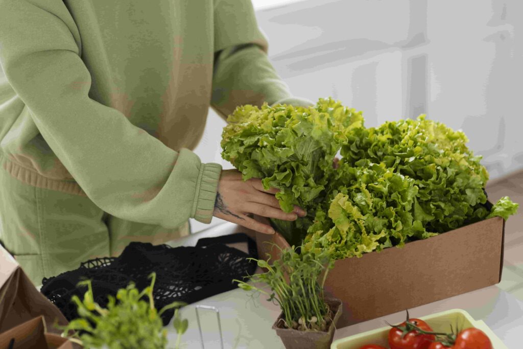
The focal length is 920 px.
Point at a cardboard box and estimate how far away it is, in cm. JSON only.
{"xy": [411, 271], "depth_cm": 136.1}
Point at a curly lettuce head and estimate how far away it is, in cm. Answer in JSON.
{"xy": [401, 189], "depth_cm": 134.3}
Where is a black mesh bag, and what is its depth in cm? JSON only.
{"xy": [169, 271], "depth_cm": 143.0}
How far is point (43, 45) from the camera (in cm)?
134.5
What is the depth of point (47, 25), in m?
1.35
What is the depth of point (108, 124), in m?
1.41
